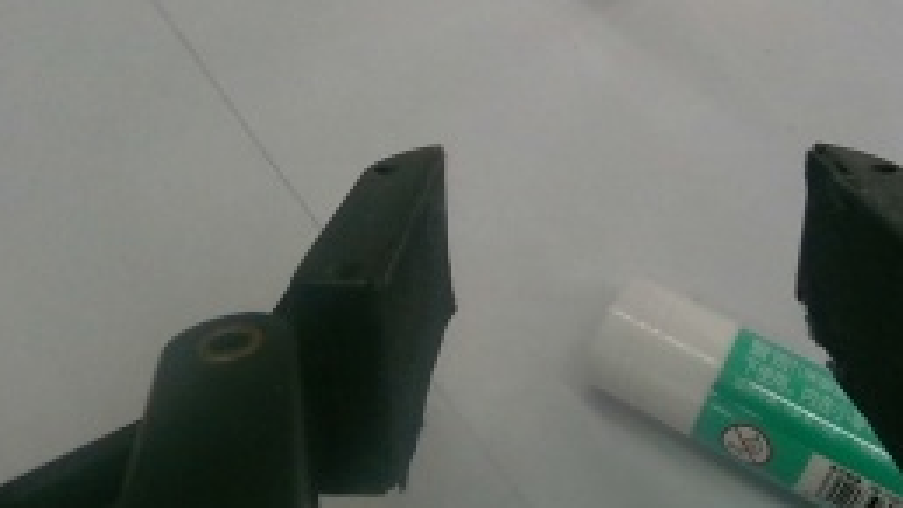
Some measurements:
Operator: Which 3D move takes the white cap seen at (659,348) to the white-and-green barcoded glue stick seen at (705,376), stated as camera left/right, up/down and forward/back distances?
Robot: Right 0.9 centimeters, then down 0.5 centimeters, then back 0.4 centimeters
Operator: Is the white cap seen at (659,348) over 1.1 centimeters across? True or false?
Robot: True
